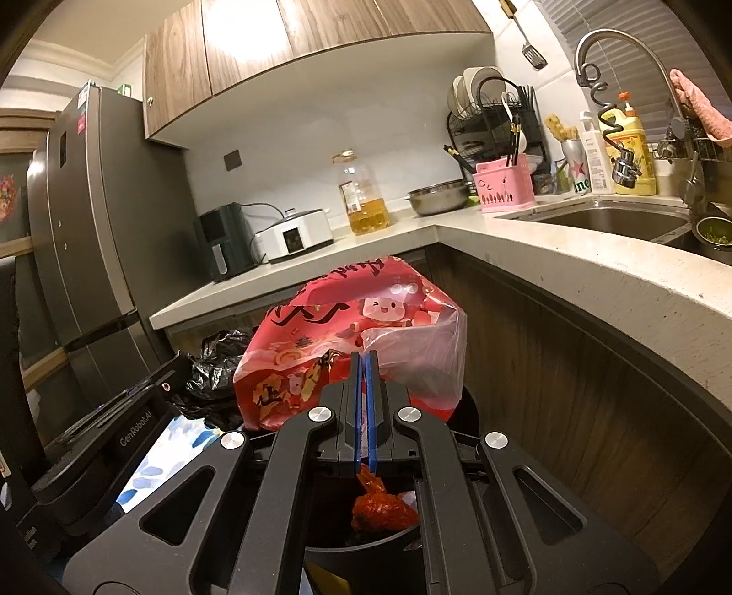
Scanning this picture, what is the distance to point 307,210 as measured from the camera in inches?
48.15

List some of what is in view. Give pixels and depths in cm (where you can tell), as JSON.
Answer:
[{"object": "bin", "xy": [361, 549]}, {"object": "puffed red printed bag", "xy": [347, 347], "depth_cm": 13.2}, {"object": "knotted red bag", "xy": [382, 508]}]

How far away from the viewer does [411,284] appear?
0.160 m

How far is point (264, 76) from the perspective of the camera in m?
0.771

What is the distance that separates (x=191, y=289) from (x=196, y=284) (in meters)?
0.041

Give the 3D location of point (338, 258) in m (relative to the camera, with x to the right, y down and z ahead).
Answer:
(-0.063, -0.086, 0.726)

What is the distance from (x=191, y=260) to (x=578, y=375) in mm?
1365

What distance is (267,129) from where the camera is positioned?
1124mm

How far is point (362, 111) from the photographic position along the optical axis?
111.2cm

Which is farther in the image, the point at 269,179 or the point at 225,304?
the point at 269,179

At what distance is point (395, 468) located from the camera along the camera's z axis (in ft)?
0.226

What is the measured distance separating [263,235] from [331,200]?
1.259 ft

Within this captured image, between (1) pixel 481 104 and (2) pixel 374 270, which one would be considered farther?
(1) pixel 481 104

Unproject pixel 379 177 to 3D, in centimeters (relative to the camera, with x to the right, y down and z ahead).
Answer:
(7.4, -51.5, 119.4)

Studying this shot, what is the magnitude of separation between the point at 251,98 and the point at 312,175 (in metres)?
0.471

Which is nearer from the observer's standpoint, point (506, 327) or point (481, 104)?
point (506, 327)

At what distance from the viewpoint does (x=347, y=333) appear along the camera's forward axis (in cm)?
13.8

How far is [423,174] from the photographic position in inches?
46.97
